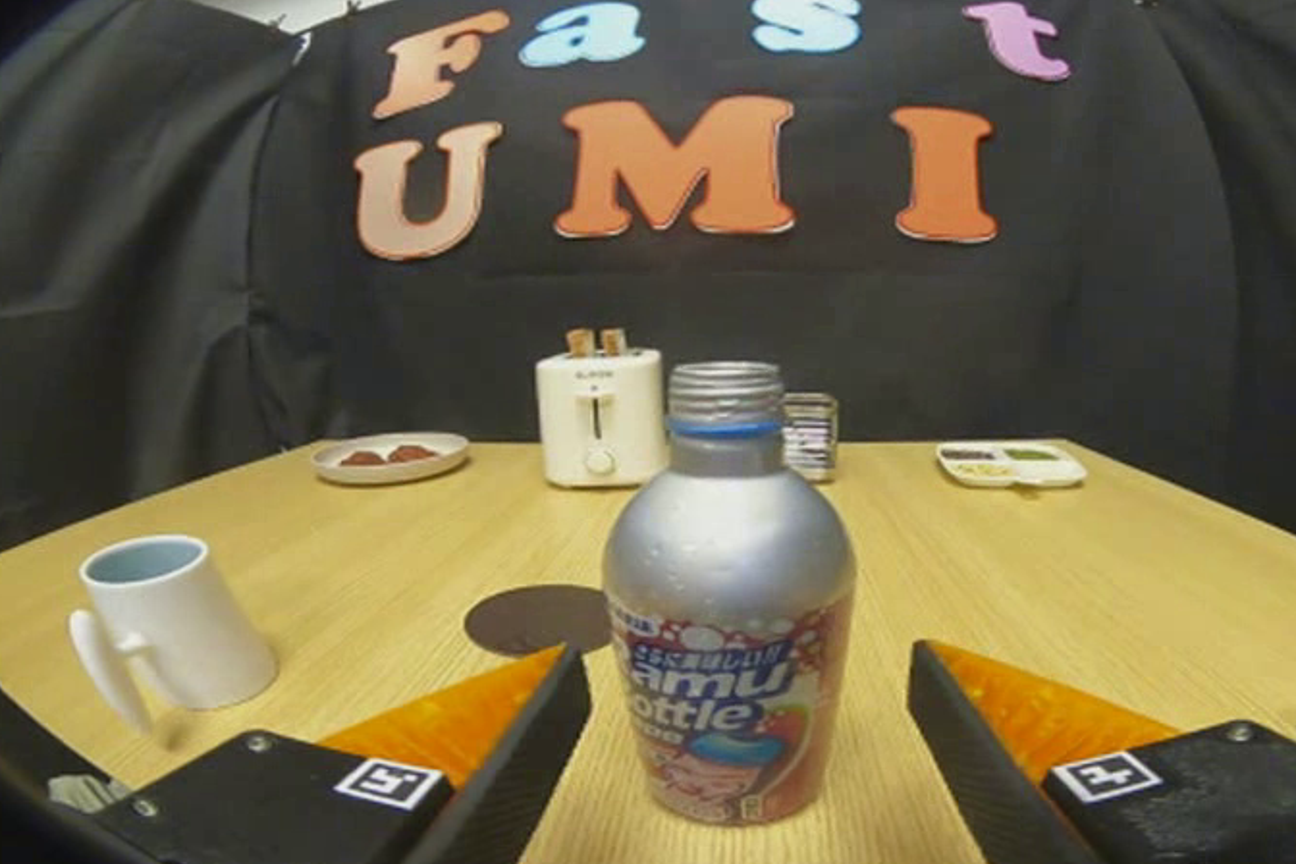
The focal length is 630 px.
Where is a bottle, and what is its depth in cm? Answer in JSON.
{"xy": [729, 598], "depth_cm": 15.1}
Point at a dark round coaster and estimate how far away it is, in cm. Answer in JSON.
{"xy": [535, 618], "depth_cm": 37.0}
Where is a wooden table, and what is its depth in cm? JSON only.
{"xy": [1175, 589], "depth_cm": 35.5}
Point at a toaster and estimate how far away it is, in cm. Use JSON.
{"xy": [600, 415], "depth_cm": 61.0}
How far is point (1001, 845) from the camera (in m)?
0.08
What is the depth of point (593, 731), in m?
0.26
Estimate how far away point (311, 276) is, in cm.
83.8
